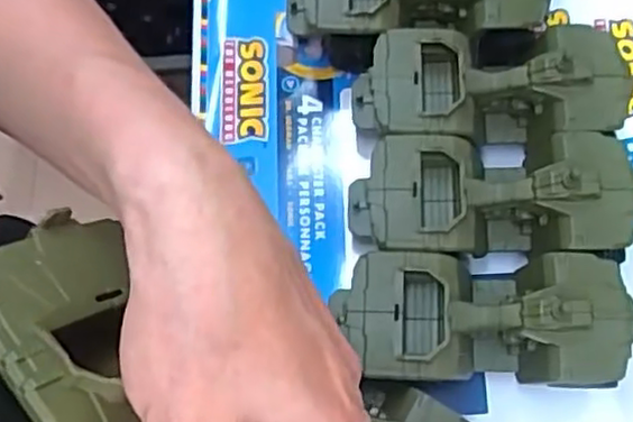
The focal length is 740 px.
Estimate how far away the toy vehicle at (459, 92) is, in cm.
52.7
